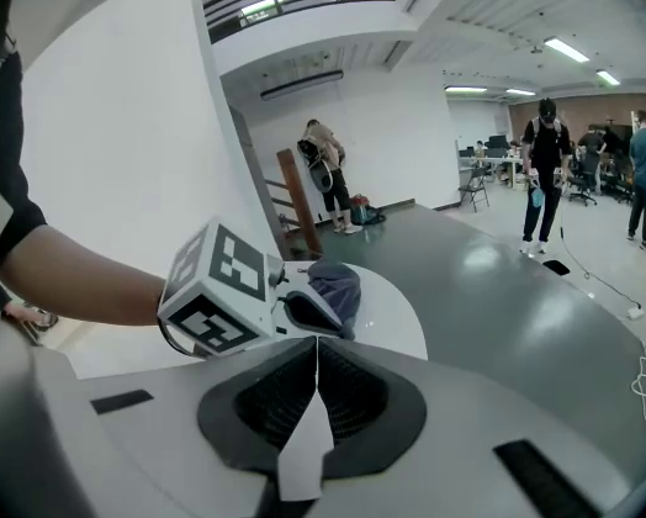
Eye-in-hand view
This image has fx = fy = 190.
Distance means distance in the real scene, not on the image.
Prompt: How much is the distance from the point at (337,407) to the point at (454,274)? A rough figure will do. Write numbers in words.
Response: One hundred seventy centimetres.

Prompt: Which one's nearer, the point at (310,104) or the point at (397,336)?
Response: The point at (397,336).

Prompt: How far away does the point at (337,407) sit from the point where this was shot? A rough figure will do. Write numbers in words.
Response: Nine centimetres.

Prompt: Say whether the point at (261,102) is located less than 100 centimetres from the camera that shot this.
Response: No.

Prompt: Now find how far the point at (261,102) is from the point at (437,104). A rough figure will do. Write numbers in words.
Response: Three hundred five centimetres.

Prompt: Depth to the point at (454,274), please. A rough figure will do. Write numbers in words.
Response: One hundred thirty-nine centimetres.

